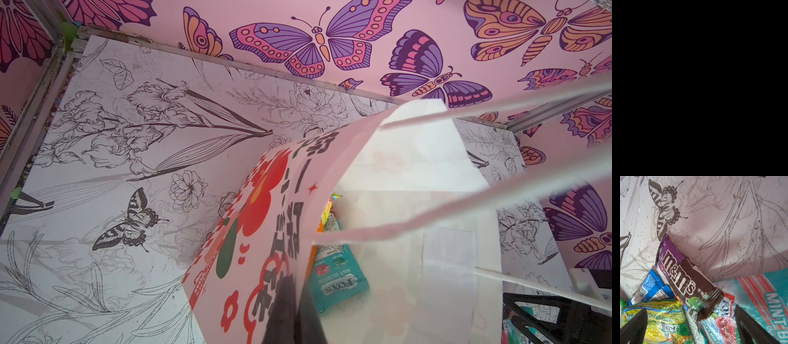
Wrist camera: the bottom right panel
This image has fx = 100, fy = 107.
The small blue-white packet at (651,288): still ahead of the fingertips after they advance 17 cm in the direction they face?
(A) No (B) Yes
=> (A) No
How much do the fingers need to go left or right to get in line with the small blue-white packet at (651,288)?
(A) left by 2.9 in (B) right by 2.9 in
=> (A) left by 2.9 in
